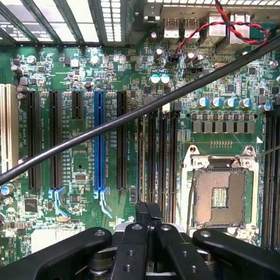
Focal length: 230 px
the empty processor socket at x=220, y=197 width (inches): 1.9
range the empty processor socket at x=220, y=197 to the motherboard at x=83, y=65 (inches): 7.2
